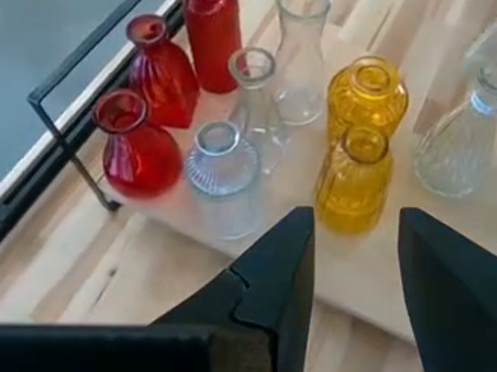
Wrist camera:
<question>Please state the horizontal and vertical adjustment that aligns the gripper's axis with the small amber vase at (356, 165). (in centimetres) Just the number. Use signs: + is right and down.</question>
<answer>[1.8, 8.6]</answer>
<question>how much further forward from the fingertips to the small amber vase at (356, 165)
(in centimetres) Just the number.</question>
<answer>24.8</answer>
